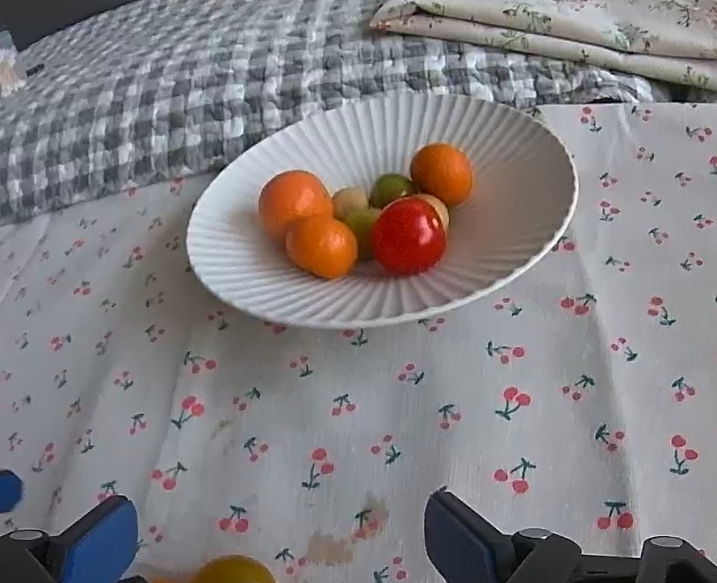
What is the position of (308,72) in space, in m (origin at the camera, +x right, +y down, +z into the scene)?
(-0.036, -0.172, 0.449)

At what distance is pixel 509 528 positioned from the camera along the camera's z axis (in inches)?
8.24

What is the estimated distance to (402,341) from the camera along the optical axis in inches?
11.60

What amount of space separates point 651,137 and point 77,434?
0.392 meters

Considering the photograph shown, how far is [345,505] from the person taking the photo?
0.233 metres

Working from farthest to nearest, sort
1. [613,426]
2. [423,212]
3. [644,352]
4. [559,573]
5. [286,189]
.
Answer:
[286,189]
[423,212]
[644,352]
[613,426]
[559,573]

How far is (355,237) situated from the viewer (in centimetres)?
32.4

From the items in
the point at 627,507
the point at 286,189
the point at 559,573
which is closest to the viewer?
the point at 559,573

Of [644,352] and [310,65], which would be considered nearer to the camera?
[644,352]

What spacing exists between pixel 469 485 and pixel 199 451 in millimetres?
126

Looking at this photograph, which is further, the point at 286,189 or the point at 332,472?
the point at 286,189

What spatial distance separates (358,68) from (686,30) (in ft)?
0.870

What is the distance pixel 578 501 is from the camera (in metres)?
0.212

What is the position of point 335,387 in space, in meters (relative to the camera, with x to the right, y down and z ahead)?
(-0.011, 0.045, 0.281)

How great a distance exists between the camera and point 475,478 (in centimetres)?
22.9

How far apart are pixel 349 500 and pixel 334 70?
0.329m

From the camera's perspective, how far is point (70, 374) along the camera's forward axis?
0.329 meters

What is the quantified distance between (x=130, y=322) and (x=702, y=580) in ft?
1.096

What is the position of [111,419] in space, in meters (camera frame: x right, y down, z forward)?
(-0.128, 0.066, 0.291)

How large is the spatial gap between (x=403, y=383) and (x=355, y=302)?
4.4 centimetres

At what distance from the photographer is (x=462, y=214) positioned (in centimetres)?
33.8

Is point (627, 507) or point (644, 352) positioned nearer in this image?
point (627, 507)

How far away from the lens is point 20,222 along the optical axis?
48.9cm
